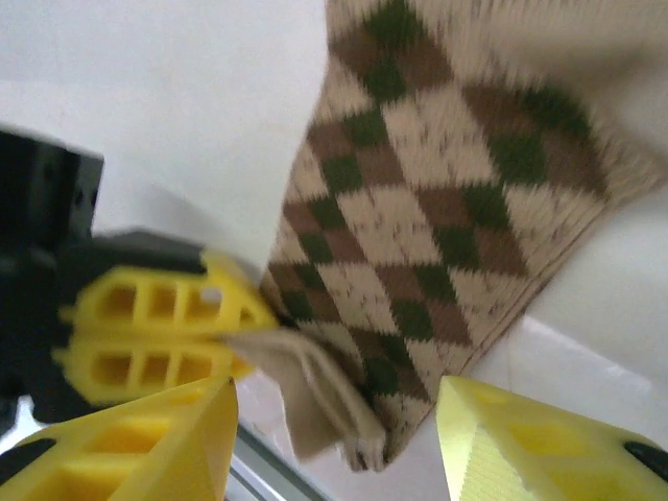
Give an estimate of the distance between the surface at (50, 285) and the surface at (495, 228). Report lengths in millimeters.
roughly 116mm
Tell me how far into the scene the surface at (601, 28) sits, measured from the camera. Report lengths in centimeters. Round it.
The surface at (601, 28) sits about 9cm away.
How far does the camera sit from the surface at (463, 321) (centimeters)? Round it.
Around 12cm.
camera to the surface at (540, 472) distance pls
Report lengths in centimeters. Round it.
The depth is 6cm.
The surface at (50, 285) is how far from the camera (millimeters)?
The surface at (50, 285) sits about 106mm away.
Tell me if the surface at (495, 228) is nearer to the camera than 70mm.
No.
